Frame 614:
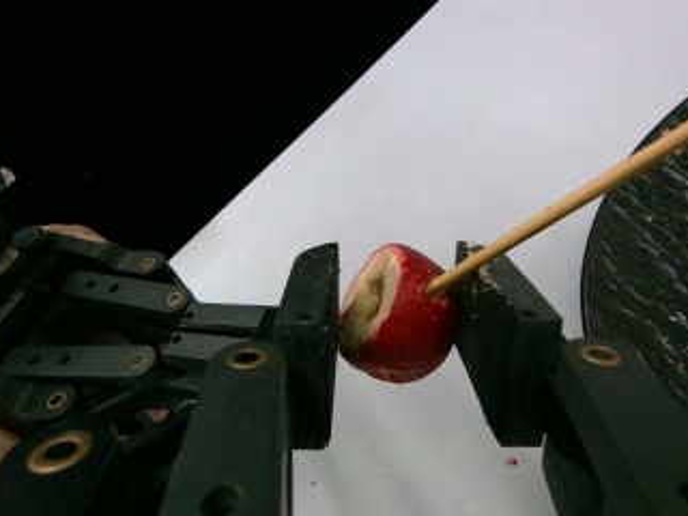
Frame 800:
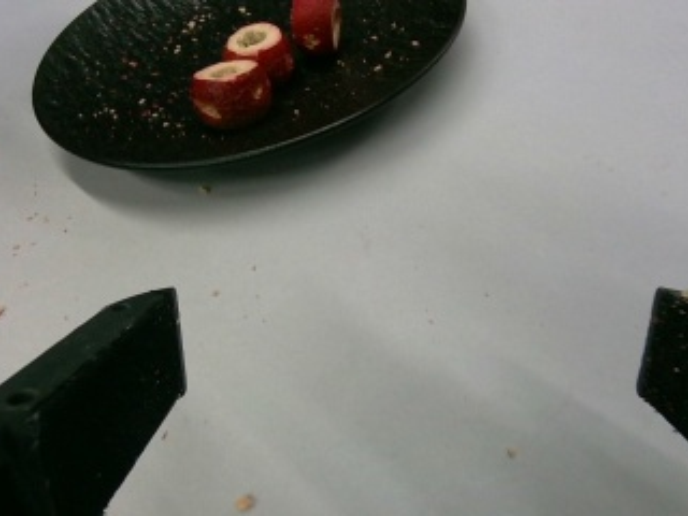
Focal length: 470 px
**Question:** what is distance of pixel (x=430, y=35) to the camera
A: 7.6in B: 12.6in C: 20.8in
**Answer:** A

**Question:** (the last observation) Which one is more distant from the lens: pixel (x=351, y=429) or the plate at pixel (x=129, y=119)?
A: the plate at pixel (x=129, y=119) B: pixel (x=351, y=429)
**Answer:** A

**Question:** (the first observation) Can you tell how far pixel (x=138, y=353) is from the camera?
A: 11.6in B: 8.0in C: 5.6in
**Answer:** C

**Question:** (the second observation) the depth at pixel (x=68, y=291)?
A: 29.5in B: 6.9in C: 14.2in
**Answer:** B

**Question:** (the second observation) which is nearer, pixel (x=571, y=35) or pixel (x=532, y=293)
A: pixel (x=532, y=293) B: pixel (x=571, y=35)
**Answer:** A

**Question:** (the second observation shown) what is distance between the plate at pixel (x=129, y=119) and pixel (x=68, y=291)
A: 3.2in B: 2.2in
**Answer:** A

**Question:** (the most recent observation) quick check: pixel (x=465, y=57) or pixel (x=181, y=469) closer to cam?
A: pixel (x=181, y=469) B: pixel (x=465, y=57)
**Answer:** A

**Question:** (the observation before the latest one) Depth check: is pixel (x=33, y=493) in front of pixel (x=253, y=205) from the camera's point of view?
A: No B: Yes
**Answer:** B

